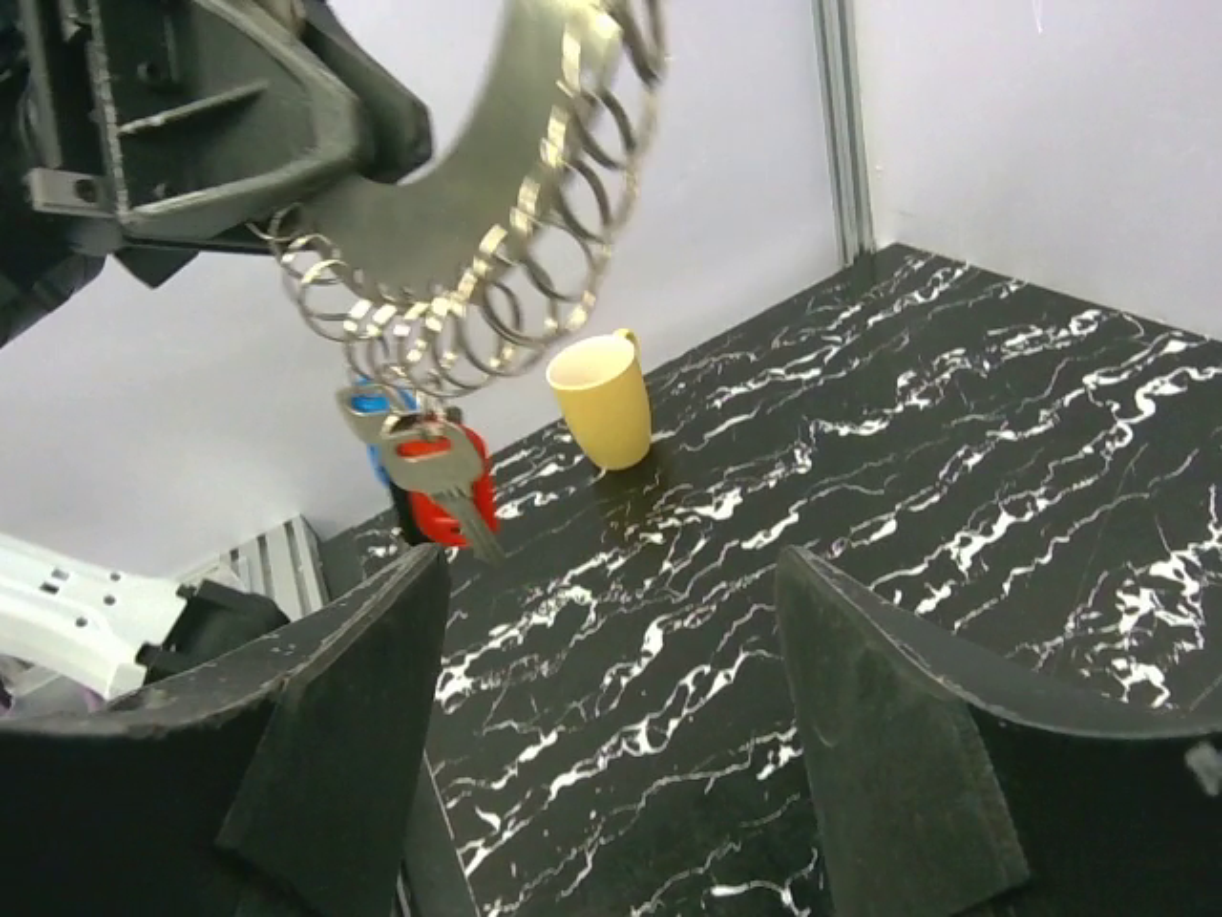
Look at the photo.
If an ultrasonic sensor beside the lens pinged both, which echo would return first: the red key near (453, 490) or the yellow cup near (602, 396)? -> the red key
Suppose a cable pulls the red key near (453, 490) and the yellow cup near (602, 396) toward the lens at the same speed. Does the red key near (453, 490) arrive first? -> yes
